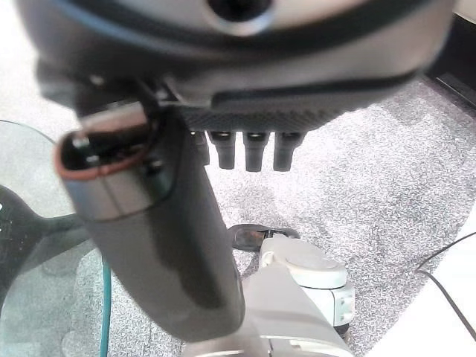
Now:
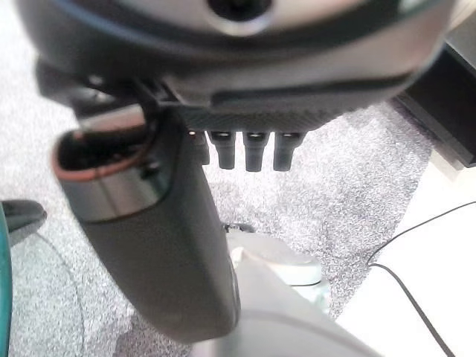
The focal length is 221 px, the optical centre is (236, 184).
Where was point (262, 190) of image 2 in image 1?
[306, 195]
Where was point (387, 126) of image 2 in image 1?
[444, 120]
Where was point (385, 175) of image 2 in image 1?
[444, 174]
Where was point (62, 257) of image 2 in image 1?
hidden
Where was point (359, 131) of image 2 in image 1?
[411, 128]
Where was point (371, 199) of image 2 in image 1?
[428, 201]
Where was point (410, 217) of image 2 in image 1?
[475, 220]
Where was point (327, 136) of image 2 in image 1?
[374, 136]
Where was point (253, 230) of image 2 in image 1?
[298, 235]
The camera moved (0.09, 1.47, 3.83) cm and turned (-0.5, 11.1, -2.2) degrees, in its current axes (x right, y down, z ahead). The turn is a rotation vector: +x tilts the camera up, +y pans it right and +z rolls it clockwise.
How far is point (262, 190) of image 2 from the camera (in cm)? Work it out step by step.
Same point in image 1: (306, 195)
Lens distortion: small
With the camera's turn undone = (306, 195) rotated by (0.5, -11.1, 2.2) degrees = (261, 194)
Disparity in y = 194 - 190 = 4 px, too small to triangulate
Depth ≈ 58.3 cm
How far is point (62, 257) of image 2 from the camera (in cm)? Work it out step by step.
Same point in image 1: hidden, so can't triangulate
Depth ≈ 51.4 cm
